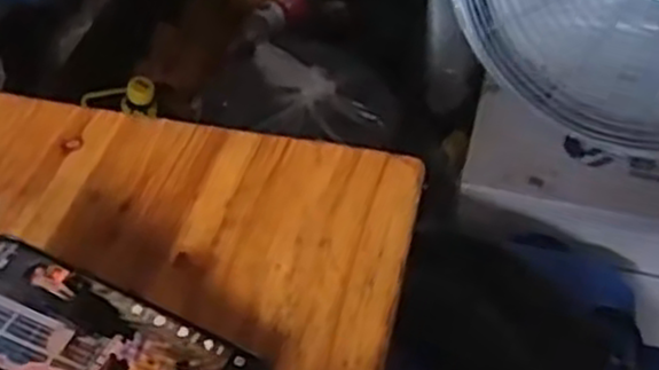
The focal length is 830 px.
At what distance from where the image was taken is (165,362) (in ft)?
1.31

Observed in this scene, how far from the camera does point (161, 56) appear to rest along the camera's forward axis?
1192mm

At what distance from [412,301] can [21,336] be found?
15.11 inches

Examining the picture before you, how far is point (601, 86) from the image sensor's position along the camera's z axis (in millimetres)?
1008

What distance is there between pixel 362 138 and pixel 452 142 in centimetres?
15.0

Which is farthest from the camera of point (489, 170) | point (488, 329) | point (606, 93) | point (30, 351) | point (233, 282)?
point (606, 93)

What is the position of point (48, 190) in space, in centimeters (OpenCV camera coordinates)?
(-17.6, 0.4, 52.0)

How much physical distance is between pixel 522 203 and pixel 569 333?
16.9 cm

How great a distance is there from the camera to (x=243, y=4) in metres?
1.38

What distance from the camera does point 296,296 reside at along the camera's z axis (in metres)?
0.45

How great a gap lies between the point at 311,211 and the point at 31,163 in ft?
0.61

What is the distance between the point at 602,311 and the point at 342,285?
1.305 feet

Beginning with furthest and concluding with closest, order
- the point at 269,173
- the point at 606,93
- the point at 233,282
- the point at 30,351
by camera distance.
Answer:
1. the point at 606,93
2. the point at 269,173
3. the point at 233,282
4. the point at 30,351

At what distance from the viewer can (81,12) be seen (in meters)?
1.34

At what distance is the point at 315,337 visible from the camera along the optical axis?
43.2 cm

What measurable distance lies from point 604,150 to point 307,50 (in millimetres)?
392

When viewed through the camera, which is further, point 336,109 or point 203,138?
point 336,109

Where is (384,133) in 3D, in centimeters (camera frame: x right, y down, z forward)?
(6.2, -5.8, 94.0)

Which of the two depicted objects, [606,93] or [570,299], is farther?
[606,93]

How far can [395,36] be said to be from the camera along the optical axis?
47.17 inches

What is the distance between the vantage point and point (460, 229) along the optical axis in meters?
0.80

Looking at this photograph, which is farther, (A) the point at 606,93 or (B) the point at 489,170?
(A) the point at 606,93

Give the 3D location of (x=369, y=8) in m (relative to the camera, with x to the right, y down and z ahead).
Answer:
(0.059, -0.259, 1.226)
